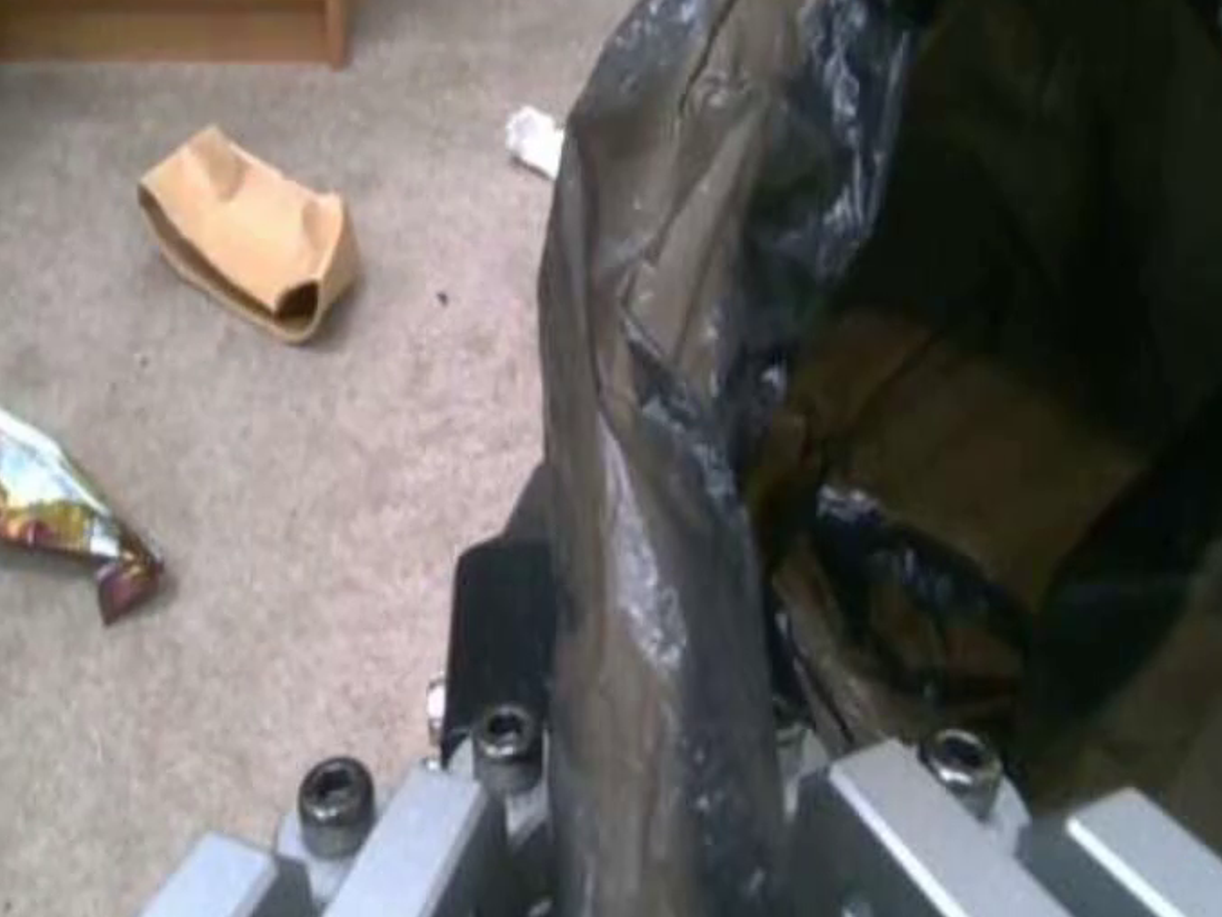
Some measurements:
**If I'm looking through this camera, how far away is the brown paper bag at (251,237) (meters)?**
0.686

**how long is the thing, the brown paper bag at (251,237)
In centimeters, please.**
18.0

